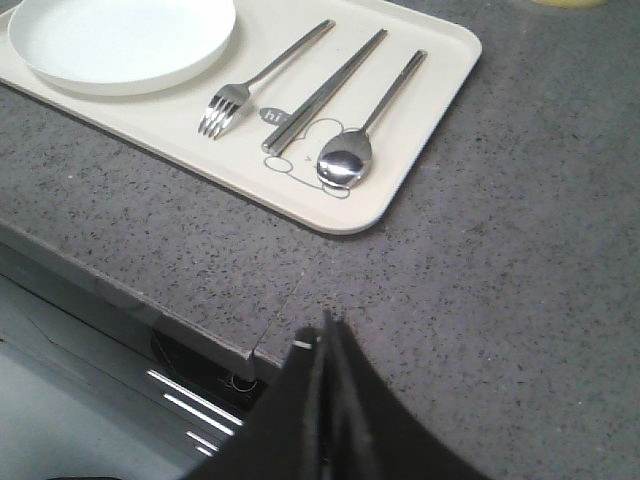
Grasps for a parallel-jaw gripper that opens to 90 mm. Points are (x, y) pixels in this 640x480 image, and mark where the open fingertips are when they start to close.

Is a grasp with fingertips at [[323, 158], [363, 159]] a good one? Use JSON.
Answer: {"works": false, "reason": "too_narrow"}

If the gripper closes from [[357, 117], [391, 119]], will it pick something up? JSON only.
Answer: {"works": true}

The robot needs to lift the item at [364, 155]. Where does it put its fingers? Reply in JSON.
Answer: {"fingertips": [[322, 137], [377, 186]]}

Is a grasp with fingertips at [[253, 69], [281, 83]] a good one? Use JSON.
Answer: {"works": true}

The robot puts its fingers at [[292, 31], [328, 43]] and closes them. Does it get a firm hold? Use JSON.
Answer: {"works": false, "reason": "off_balance"}

